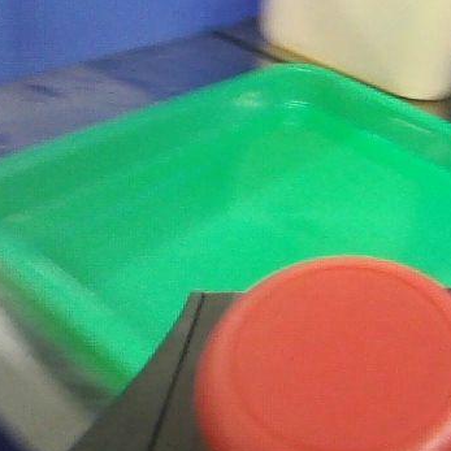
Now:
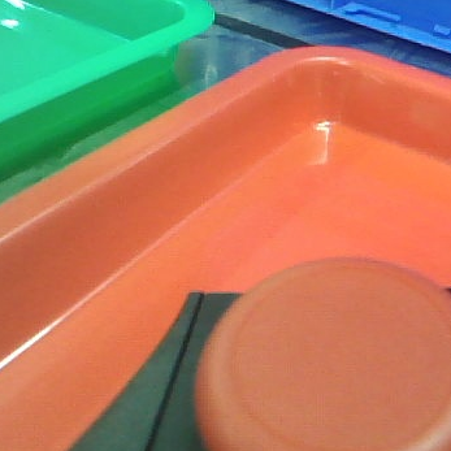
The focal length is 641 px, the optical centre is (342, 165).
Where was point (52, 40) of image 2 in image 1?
[428, 178]
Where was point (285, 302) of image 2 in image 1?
moved
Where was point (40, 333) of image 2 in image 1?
out of view
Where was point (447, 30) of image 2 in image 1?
out of view
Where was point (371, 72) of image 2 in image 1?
out of view
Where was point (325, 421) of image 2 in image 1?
moved
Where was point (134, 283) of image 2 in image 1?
out of view
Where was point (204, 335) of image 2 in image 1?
on the gripper
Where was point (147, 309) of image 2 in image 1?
out of view
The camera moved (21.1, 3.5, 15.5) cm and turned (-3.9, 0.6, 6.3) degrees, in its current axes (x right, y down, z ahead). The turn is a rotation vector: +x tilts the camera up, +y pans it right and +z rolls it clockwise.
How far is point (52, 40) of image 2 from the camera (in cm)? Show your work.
Same point in image 1: (428, 178)
Lens distortion: small
Corrected for the turn = (428, 178) rotated by (3.9, -0.6, -6.3) degrees = (420, 125)
Disparity in x = 420 - 52 = 368 px
Pixels from centre = 420 - 342 = 78 px
Depth = (focal length * move right - pixels from centre * move ahead) / disparity = (641 * 21.1 - 78 * 15.5) / 368 = (13525.1 - 1209) / 368 = 12316.1 / 368 = 33.5 cm
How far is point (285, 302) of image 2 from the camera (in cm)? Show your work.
Same point in image 1: it moved, so can't triangulate
Estimated depth: about 9.4 cm
